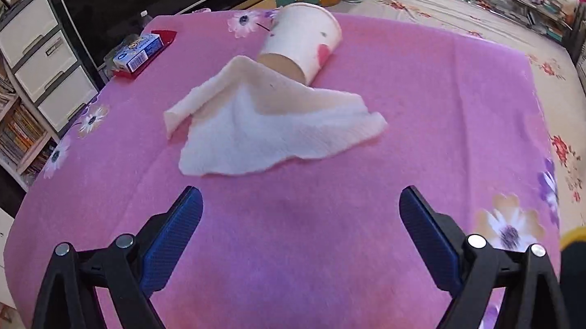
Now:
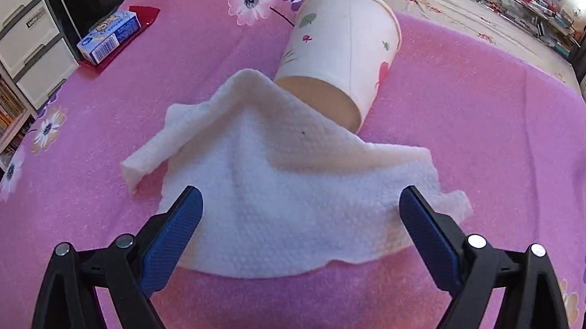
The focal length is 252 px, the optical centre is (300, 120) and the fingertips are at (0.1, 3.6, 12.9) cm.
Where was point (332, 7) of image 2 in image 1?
[288, 16]
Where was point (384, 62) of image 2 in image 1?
[323, 44]
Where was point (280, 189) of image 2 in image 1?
[262, 123]
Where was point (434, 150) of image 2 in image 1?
[366, 97]
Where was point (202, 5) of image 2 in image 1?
[207, 26]
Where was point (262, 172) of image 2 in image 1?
[251, 115]
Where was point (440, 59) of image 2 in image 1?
[376, 41]
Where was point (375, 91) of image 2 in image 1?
[316, 62]
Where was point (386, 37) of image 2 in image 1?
[325, 29]
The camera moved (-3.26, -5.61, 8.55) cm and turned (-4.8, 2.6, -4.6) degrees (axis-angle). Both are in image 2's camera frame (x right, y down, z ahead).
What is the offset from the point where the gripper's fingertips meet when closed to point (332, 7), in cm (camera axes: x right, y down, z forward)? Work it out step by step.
In image 1: (288, 16)
Lens distortion: small
Without the rotation = (288, 16) rotated by (4.8, -2.6, 4.6) degrees = (285, -11)
Disparity in x = 285 - 332 = -47 px
Pixels from centre = 285 - 300 = -15 px
Depth = (focal length * move right - pixels from centre * move ahead) / disparity = (252 * (-3.26) - (-15) * 8.55) / (-47) = (-821.52 - (-128.25)) / (-47) = -693.27 / (-47) = 14.8 cm
Right of the camera ≈ 2.0 cm
Down from the camera ≈ -7.2 cm
Offset = (right, down, depth) - fingertips = (2.0, -7.2, 14.8) - (0.1, 3.6, 12.9) = (1.9, -10.8, 1.9) cm
Between the fingers? no
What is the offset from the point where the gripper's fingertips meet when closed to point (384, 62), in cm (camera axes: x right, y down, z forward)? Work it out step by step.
In image 1: (323, 44)
Lens distortion: small
Without the rotation = (323, 44) rotated by (4.8, -2.6, 4.6) degrees = (319, 22)
Disparity in x = 319 - 384 = -65 px
Pixels from centre = 319 - 300 = 19 px
Depth = (focal length * move right - pixels from centre * move ahead) / disparity = (252 * (-3.26) - 19 * 8.55) / (-65) = (-821.52 - 162.45) / (-65) = -983.97 / (-65) = 15.1 cm
Right of the camera ≈ 5.4 cm
Down from the camera ≈ -3.7 cm
Offset = (right, down, depth) - fingertips = (5.4, -3.7, 15.1) - (0.1, 3.6, 12.9) = (5.3, -7.3, 2.2) cm
Between the fingers? no
